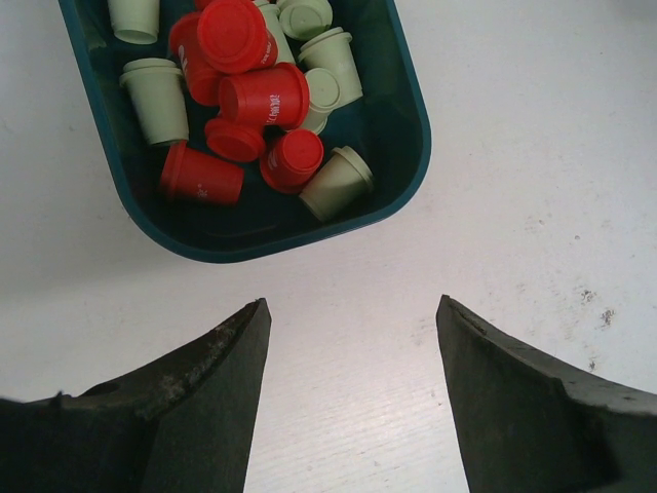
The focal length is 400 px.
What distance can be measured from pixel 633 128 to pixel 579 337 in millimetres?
191

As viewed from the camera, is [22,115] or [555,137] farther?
[555,137]

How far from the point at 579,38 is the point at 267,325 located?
37.1 cm

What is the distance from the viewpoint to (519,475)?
0.080m

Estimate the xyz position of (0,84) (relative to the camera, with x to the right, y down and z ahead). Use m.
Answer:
(-0.192, -0.095, 0.232)

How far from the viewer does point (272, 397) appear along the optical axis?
260 millimetres

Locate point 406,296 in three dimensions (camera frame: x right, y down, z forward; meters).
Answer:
(0.055, 0.034, 0.287)

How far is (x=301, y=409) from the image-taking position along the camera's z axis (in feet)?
0.866

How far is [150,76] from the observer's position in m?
0.218

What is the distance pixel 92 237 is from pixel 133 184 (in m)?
0.071

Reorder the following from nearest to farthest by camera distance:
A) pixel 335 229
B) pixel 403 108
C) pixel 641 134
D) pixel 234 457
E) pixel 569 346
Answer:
pixel 234 457 < pixel 335 229 < pixel 403 108 < pixel 569 346 < pixel 641 134

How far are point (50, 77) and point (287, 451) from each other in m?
0.274

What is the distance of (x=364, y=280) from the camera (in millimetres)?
280

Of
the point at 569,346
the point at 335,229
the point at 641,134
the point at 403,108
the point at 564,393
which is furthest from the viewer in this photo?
the point at 641,134

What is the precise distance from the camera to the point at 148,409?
61 mm

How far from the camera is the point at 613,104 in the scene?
1.132 feet

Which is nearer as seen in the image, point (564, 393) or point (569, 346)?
point (564, 393)

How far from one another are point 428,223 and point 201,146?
0.544 feet

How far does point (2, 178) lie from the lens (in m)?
0.230

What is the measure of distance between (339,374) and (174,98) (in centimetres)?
20.0

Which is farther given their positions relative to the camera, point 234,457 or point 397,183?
point 397,183

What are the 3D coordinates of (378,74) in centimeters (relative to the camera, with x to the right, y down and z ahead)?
(3.0, -10.7, 24.7)

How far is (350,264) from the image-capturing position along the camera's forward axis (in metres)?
0.278
